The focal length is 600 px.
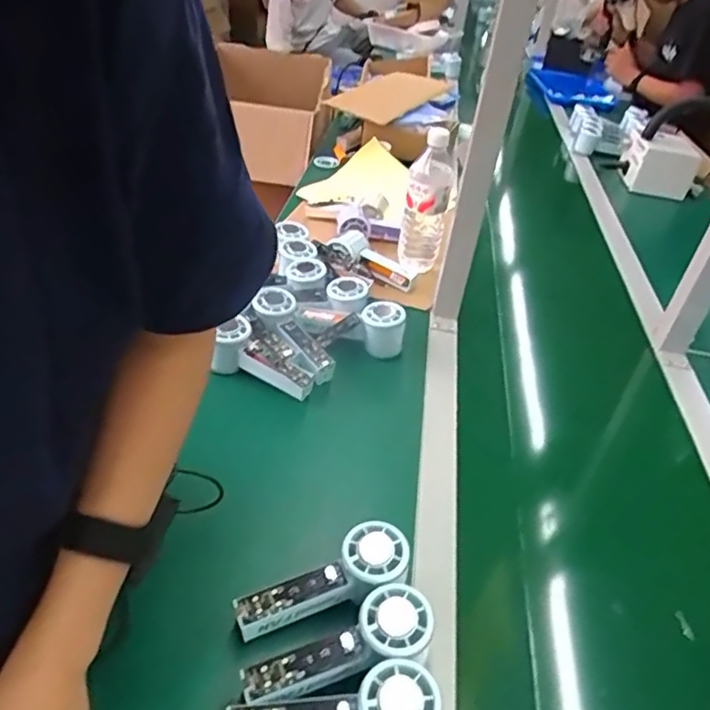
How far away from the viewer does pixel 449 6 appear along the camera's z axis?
2217 mm

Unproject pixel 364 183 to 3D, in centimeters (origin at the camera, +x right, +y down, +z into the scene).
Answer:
(2.0, -36.5, 127.0)

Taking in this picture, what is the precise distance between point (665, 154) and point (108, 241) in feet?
4.332

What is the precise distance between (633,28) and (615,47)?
70 millimetres

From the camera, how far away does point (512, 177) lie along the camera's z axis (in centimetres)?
253.4

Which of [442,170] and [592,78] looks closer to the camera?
[442,170]

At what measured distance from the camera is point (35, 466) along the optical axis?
27.8 cm

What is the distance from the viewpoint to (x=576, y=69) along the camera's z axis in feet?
6.878

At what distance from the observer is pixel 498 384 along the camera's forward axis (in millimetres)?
1657

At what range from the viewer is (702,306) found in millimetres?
1114

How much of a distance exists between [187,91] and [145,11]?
39mm

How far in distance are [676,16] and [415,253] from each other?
132.5cm

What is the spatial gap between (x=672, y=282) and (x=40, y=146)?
48.60 inches

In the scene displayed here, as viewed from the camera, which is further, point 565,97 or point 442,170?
point 565,97

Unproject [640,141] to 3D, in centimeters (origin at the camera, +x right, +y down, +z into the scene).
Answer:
(64.6, -48.3, 134.8)

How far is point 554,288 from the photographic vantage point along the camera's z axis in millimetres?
1670

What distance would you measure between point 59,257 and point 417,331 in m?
0.646

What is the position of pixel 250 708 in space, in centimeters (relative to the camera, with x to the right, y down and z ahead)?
(-7.5, 25.3, 42.8)

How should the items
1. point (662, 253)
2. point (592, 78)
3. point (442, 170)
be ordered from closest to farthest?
1. point (442, 170)
2. point (662, 253)
3. point (592, 78)

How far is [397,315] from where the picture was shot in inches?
30.60

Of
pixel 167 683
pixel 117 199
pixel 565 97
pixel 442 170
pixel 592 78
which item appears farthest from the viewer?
pixel 592 78

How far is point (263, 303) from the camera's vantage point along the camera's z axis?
2.556 feet
